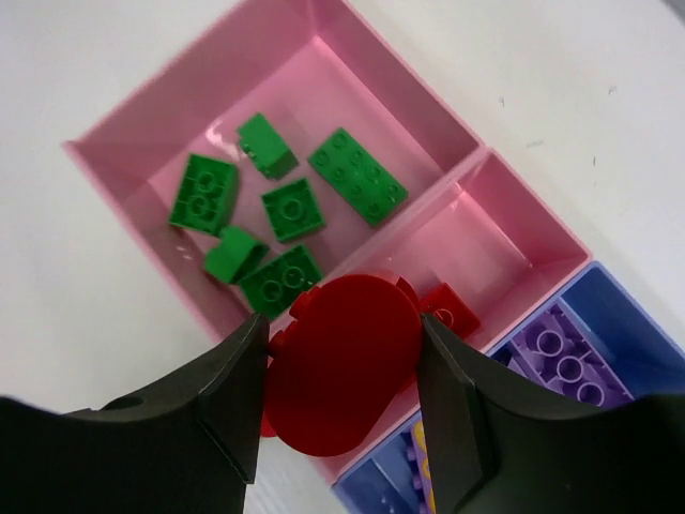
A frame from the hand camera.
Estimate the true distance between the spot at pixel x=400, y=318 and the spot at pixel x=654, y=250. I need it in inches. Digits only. 9.1
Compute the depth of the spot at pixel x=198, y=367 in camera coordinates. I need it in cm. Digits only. 9.5
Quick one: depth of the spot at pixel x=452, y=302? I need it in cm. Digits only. 24.6
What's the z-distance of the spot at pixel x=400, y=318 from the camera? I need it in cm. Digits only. 12.6
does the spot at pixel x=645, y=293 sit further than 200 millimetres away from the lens Yes
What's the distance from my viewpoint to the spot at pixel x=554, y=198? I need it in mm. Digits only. 274
